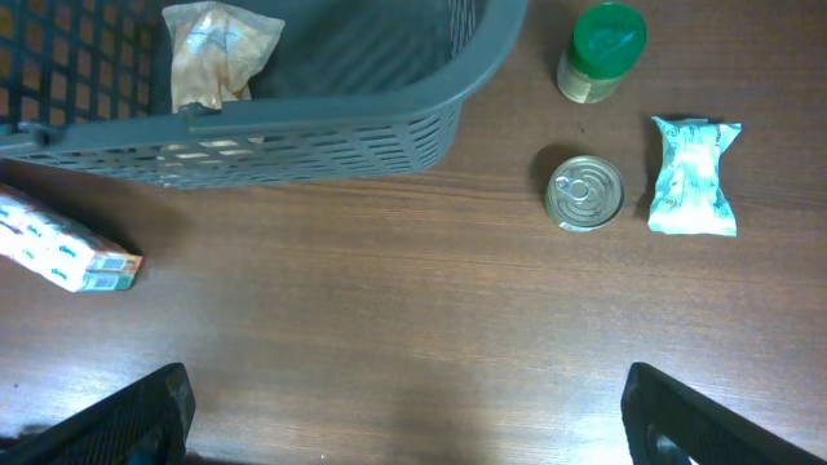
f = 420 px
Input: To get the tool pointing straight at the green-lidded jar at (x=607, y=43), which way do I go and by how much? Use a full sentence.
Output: Relative to where the gripper currently aims, the green-lidded jar at (x=607, y=43) lies 18.3cm right and 7.0cm up.
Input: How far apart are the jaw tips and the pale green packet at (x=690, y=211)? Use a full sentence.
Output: From the fingertips, the distance to the pale green packet at (x=690, y=211) comes to 42.9cm.
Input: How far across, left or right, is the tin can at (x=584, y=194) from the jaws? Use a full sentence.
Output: To line the gripper up with the tin can at (x=584, y=194), it needs to move 17.7cm right.
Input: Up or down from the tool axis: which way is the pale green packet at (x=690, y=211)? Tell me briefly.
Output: It's down.
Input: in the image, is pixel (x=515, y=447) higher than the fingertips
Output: No.
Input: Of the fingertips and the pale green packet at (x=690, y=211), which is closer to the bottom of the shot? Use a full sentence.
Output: The fingertips are closer to the bottom edge than the pale green packet at (x=690, y=211).
